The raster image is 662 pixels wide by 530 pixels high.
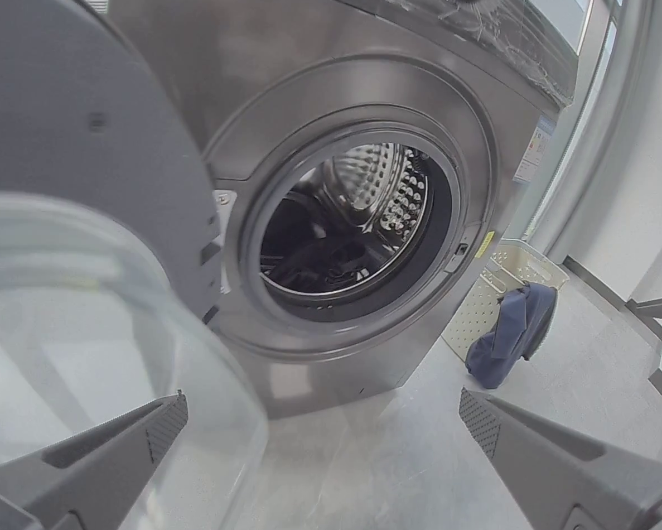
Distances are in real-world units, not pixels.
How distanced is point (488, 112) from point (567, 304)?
1.820m

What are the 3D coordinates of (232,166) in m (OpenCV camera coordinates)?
(-0.091, -0.091, 0.250)

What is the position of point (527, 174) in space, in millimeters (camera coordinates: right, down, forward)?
(328, -147, 414)

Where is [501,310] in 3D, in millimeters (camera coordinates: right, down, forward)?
(441, 120, 687)

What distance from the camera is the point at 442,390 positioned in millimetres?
795

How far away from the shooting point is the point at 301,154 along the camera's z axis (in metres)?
0.264

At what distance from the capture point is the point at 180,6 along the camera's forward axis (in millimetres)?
147

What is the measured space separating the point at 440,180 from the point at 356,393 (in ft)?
1.662

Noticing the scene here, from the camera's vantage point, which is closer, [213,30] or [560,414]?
[213,30]

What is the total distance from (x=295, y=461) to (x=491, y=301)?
67.2 cm

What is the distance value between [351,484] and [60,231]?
0.665 m

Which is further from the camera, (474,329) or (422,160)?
(474,329)

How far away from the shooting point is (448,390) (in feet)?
2.629

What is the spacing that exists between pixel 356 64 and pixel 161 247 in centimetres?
22.3

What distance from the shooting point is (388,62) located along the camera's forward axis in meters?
0.235

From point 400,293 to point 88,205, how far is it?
451mm

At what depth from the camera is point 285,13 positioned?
0.177 metres

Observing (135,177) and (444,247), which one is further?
(444,247)

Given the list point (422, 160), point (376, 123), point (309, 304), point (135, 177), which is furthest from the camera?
point (309, 304)

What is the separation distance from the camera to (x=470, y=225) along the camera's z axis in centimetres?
44.2

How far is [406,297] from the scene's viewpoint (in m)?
0.483

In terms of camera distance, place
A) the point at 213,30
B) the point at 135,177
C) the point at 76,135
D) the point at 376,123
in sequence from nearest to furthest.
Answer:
1. the point at 76,135
2. the point at 135,177
3. the point at 213,30
4. the point at 376,123

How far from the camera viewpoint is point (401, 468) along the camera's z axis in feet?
1.892
